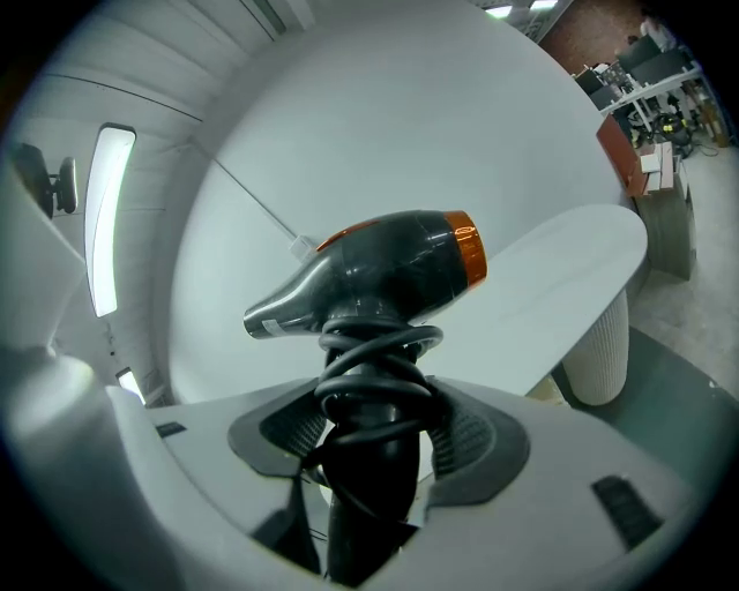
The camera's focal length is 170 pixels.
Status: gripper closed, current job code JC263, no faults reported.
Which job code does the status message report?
JC263
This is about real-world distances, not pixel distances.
So how far is point 419,189 from point 219,275? No need to be exact.
Around 110 cm.
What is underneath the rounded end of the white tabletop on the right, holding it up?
A white ribbed pedestal
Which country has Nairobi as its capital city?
Nairobi is the capital city of Kenya.
Point 419,189: how much farther than point 470,402? No need to be exact.
Roughly 52 cm.
Would the hair dryer located at 377,277 be more than 20 cm from the camera in this shot? Reply YES or NO.
NO.
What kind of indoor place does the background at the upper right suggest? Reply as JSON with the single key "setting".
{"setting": "office"}
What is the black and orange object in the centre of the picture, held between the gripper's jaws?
It is a hair dryer with its cord wrapped around the handle.
